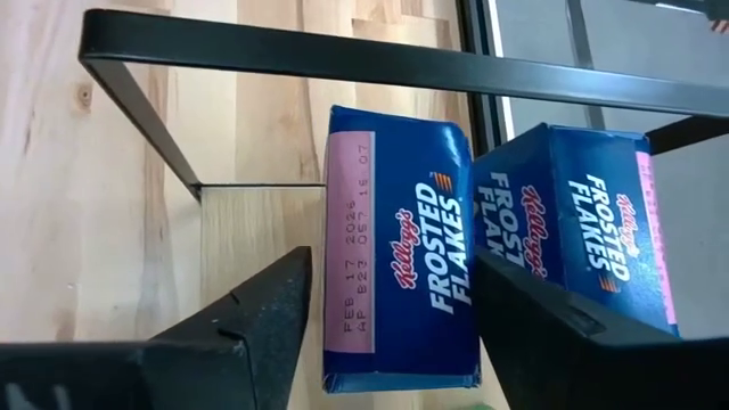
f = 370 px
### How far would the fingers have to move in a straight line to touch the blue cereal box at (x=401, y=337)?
2.5 cm

